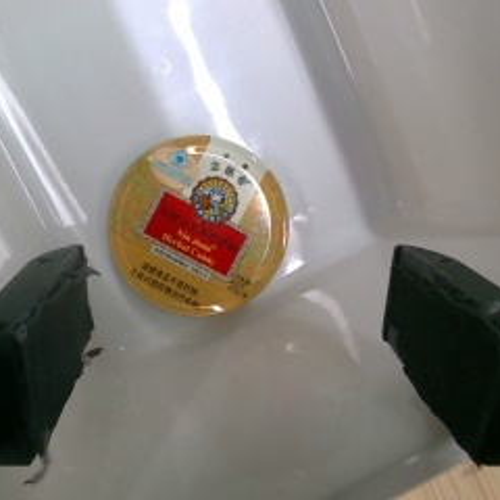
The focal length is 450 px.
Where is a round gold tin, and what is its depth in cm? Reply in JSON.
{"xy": [198, 223], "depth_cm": 17.4}
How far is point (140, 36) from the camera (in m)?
0.19
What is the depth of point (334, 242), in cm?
20.5
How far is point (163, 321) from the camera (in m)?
0.20
